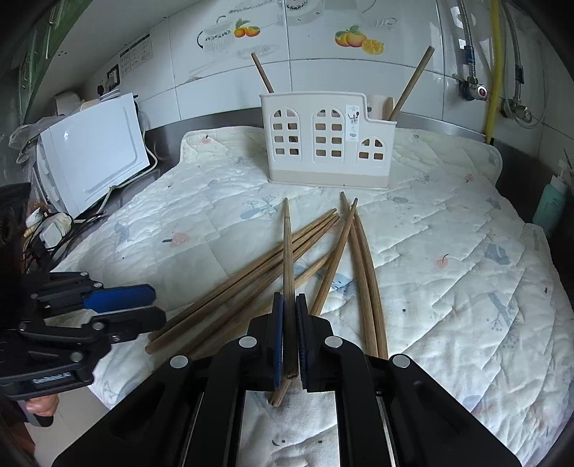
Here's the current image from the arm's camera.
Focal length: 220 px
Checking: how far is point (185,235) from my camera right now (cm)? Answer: Close to 24.8 cm.
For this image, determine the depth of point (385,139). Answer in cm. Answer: It's 26.1 cm away.
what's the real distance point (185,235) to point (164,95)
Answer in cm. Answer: They're about 52.4 cm apart.
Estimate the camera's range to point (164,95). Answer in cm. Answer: The camera is 45.9 cm from point (164,95).
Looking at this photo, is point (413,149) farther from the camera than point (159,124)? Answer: No.
